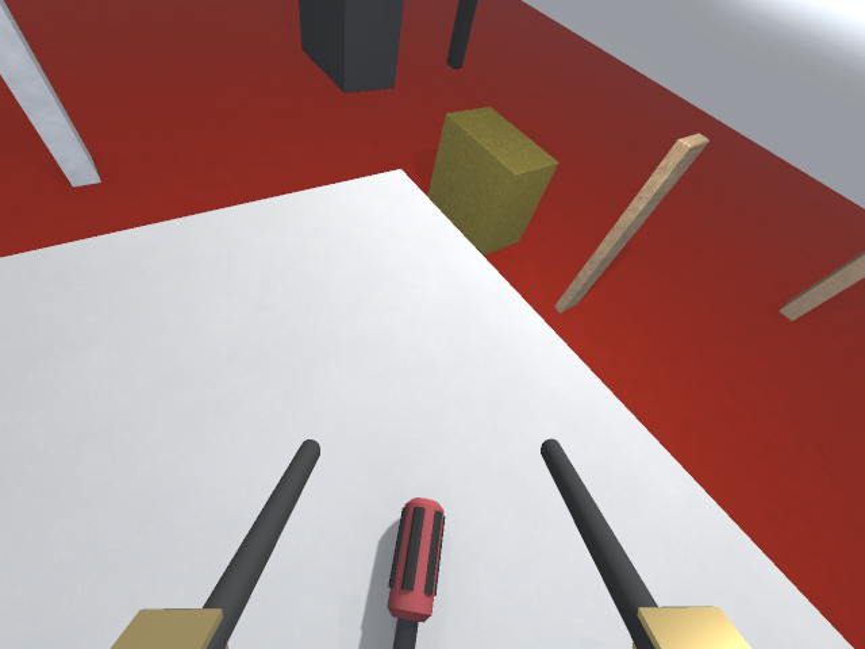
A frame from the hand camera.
What's the planar correction from the current tool axis to the point at <411, 304>?
left 0.6 inches and up 1.2 inches
How much left-right adjustment before the fingers are lined up with the point at <492, 322>?
right 1.9 inches
Say whether the point at <437, 532> is less than 5.4 inches from the pincer tips.
yep
I want to know how far the point at <411, 304> is from the camera.
11.1 inches
The point at <492, 322>: how far in front of the fingers, along the direction the hand points?
5.7 inches
Is the point at <492, 322> higher or lower than the gripper's aim point in the wrist camera, and by what distance?
up 0.7 inches
